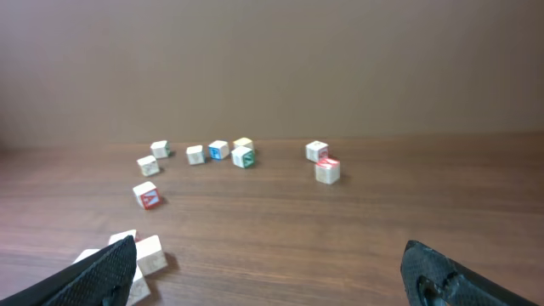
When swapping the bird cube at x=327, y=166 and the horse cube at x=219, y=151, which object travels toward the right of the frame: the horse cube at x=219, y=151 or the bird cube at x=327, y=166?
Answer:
The horse cube
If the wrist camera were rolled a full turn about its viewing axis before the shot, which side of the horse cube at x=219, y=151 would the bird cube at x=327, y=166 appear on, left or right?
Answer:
Right
